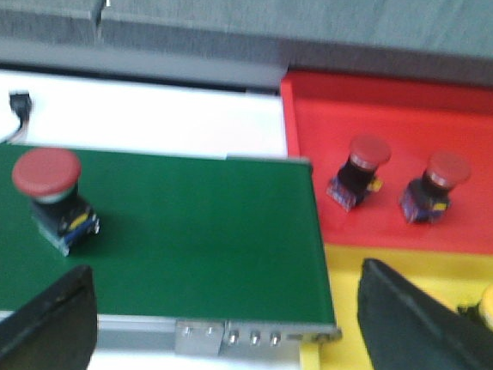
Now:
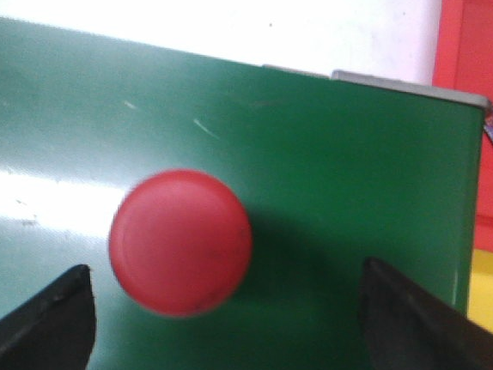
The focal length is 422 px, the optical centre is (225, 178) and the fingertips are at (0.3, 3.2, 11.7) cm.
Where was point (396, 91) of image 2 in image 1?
[259, 161]
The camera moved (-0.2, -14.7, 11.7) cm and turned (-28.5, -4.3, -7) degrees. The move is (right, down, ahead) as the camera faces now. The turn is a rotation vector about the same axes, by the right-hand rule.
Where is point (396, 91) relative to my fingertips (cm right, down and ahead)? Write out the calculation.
Same point in image 1: (259, 161)
Lens distortion: small
Without the rotation = (259, 161) rotated by (28.5, 4.3, 7) degrees = (317, -67)
Shift in y = -67 - 91 = -158 px
Pixels from centre = -67 - 178 = -245 px
Depth = (focal length * move down - pixels from centre * move ahead) / shift = (422 * (-14.7) - (-245) * 11.7) / (-158) = (-6203.4 - (-2866.5)) / (-158) = -3336.9 / (-158) = 21.1 cm
Right of the camera = (x - centre x) * depth / focal length = (396 - 225) * 21.1 / 422 = 8.6 cm
Down from the camera = (y - centre y) * depth / focal length = (91 - 178) * 21.1 / 422 = -4.4 cm
From the fingertips = (right, down, depth) - fingertips = (8.6, -4.4, 21.1) - (0.3, 3.2, 11.7) = (8.3, -7.6, 9.4) cm
Is that point where the fingertips would close? no
